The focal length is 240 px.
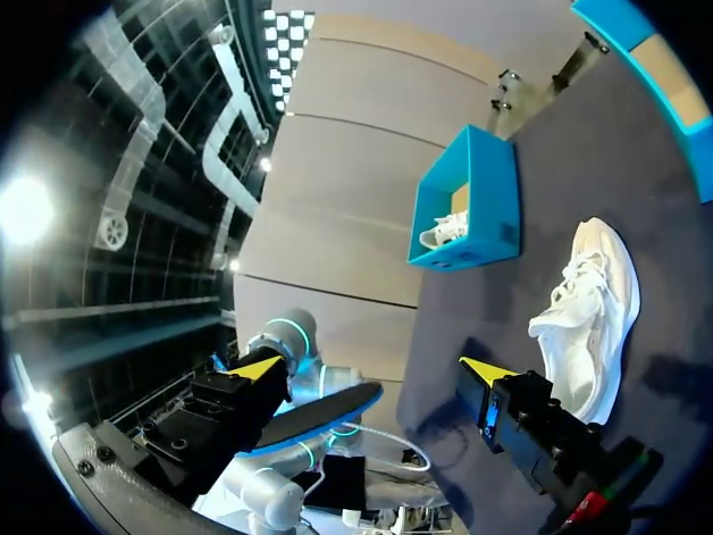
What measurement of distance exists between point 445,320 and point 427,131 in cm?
173.7

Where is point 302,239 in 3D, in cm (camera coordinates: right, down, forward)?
(-41.7, -21.9, 180.7)

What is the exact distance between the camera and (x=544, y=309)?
1.054 feet

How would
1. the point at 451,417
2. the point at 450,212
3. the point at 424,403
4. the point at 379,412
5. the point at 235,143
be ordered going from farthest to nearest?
the point at 235,143
the point at 379,412
the point at 450,212
the point at 424,403
the point at 451,417

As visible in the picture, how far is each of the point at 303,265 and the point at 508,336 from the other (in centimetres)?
152.5

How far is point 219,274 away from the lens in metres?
6.26

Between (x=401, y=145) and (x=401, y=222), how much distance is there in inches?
26.01

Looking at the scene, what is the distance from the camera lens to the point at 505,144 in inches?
17.84

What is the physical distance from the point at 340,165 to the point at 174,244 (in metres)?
4.80

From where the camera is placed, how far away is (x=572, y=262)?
0.686 feet

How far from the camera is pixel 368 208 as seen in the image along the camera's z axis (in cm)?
188.9

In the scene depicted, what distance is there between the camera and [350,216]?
1.90 meters

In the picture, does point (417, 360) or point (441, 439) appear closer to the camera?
point (441, 439)

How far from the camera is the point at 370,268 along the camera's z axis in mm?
1793

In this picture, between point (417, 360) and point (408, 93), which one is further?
point (408, 93)

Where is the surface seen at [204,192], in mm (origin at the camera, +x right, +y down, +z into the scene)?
(-3863, -1908, 4976)

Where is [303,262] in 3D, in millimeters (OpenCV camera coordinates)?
(-394, -35, 1756)

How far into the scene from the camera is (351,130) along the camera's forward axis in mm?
1766

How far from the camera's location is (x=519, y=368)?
0.34 metres

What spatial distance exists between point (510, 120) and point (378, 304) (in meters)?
1.97

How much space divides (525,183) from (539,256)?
0.18m

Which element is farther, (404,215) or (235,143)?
(235,143)

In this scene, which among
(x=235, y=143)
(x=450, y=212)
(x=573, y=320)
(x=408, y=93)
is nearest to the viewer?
(x=573, y=320)
